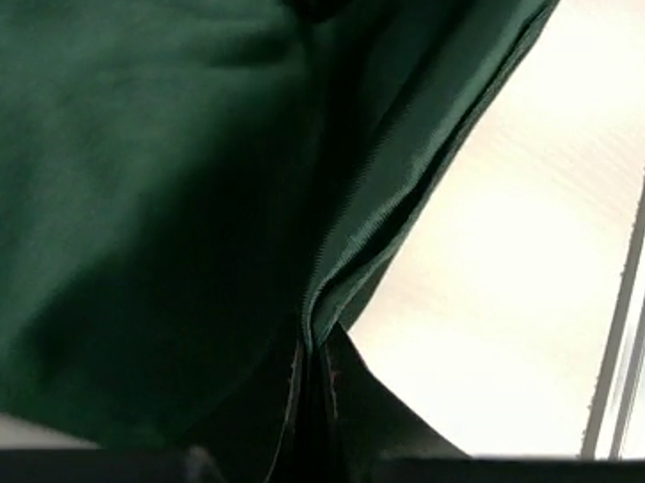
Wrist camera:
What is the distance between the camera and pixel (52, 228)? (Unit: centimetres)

16.8 centimetres

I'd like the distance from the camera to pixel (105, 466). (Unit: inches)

1.3 inches

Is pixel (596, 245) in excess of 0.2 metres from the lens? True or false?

true

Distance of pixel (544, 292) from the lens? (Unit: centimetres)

27.6 centimetres

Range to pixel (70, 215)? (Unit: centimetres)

17.0 centimetres

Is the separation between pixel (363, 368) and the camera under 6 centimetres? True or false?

false

